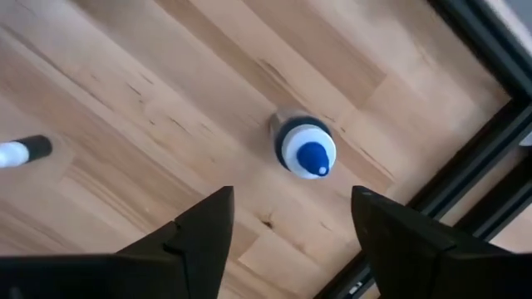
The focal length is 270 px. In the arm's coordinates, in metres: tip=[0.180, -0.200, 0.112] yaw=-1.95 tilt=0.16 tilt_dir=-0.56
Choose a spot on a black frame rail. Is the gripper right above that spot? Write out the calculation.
Black frame rail: pixel (490, 124)
Spot straight below the gripper: (287, 173)
Gap right in the picture ≈ 0.184 m
Gap up in the picture ≈ 0.016 m
Picture right, in the arm's axes = (cos(yaw), sin(yaw)) = (cos(-1.95), sin(-1.95)) = (-0.370, -0.929)
Picture up, in the arm's axes = (-sin(yaw), cos(yaw)) = (0.929, -0.370)
Move = gap right × picture right + gap up × picture up = 0.184 × (-0.370, -0.929) + 0.016 × (0.929, -0.370) = (-0.053, -0.177) m
New position = tip + move = (0.180, -0.200) + (-0.053, -0.177) = (0.127, -0.377) m
Distance to move = √((-0.053)² + (-0.177)²) = 0.185 m
Lined up (within 0.02 m)? 0.185 ≥ 0.02, so no
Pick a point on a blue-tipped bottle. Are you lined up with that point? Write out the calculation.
Blue-tipped bottle: pixel (305, 148)
Spot straight below the gripper: (287, 173)
Gap right in the picture ≈ 0.008 m
Gap up in the picture ≈ 0.014 m
Picture right, in the arm's axes = (cos(yaw), sin(yaw)) = (cos(-1.95), sin(-1.95)) = (-0.370, -0.929)
Picture up, in the arm's axes = (-sin(yaw), cos(yaw)) = (0.929, -0.370)
Move = gap right × picture right + gap up × picture up = 0.008 × (-0.370, -0.929) + 0.014 × (0.929, -0.370) = (0.010, -0.013) m
New position = tip + move = (0.180, -0.200) + (0.010, -0.013) = (0.190, -0.213) m
Distance to move = √(0.010² + (-0.013)²) = 0.016 m
Lined up (within 0.02 m)? 0.016 < 0.02, so yes
